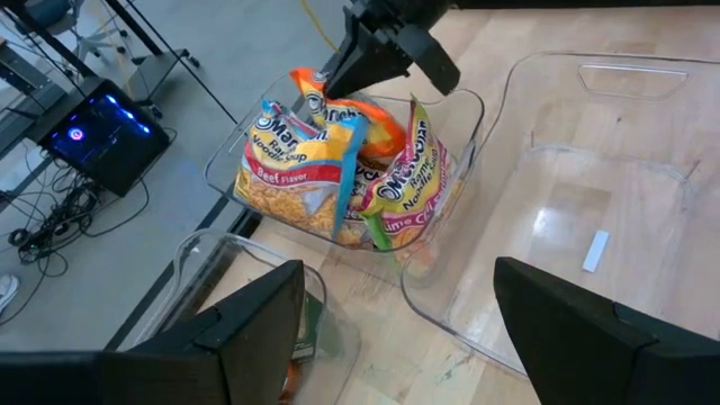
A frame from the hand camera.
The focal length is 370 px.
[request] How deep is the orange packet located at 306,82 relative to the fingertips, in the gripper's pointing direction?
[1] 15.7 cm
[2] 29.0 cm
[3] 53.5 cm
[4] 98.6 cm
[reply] 2
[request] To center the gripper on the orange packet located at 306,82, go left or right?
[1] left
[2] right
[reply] 1
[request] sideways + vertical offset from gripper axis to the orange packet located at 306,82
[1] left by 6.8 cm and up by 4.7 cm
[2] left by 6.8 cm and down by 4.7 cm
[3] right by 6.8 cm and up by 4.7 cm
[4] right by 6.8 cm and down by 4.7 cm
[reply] 1
